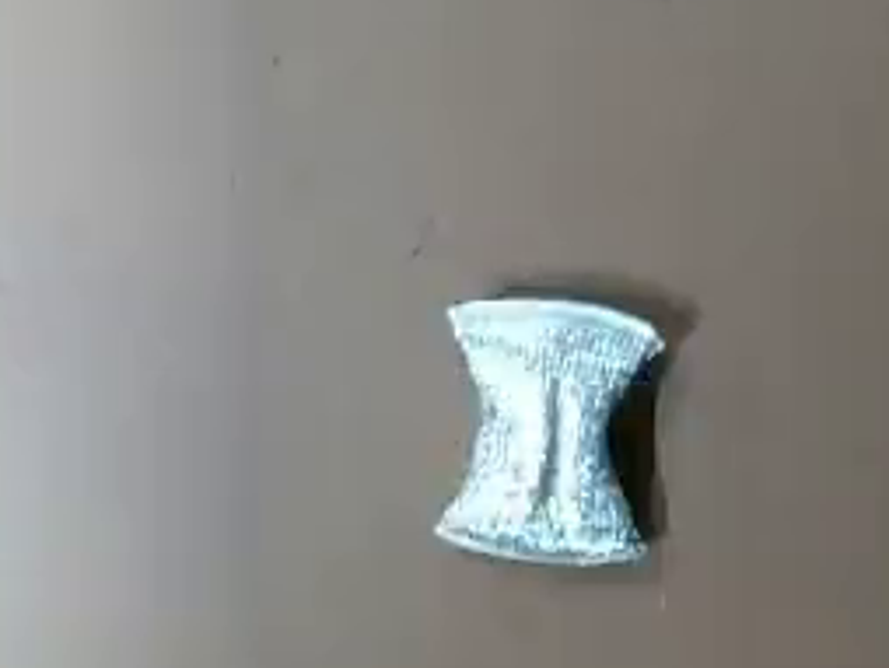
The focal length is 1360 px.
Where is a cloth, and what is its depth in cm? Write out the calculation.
Pixel: (551, 431)
Edge pixels: (538, 560), (557, 302)
Size in the image = sqrt((557 - 538)^2 + (560 - 302)^2) = 259 px
True size ≈ 11.4 cm
Distance from the camera = focal length * true size / size in the image = 1360 * 11.4 / 259 = 59.9 cm
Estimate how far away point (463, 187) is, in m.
0.593
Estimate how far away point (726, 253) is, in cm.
59.7
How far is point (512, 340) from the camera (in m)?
0.583
